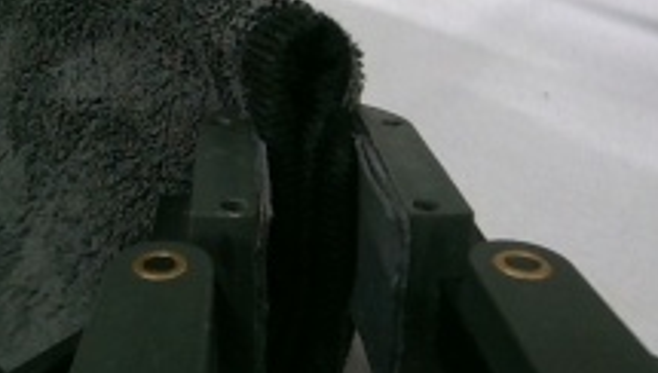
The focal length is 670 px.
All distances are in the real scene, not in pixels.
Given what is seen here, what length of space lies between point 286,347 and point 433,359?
0.021 m

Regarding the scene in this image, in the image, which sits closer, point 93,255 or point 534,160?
point 93,255

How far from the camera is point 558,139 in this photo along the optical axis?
0.475ft

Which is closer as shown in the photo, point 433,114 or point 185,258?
point 185,258

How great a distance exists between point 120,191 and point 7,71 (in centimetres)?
5.5

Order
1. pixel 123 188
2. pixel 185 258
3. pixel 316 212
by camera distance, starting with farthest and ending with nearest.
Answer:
pixel 123 188
pixel 316 212
pixel 185 258

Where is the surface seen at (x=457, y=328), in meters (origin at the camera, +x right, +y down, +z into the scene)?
(0.013, 0.015, 0.075)

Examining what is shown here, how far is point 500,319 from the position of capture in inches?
2.60

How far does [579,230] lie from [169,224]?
8.5 centimetres

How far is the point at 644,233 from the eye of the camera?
0.132m

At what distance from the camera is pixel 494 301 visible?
0.222 ft

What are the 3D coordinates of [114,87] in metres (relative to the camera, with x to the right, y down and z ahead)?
(-0.043, -0.020, 0.127)

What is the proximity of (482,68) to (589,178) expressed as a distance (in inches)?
1.39

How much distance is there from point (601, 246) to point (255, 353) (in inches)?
3.17

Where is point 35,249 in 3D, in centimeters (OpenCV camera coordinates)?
(-6.2, 1.3, 13.5)

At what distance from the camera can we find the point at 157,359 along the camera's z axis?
56 mm

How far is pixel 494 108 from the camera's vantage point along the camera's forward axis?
0.152 metres

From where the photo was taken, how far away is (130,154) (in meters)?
0.122

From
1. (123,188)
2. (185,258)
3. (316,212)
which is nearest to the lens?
(185,258)

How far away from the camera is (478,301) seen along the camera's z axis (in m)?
0.070

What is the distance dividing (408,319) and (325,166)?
2.3cm

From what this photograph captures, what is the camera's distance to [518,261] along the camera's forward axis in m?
0.075

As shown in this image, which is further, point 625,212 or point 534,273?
point 625,212
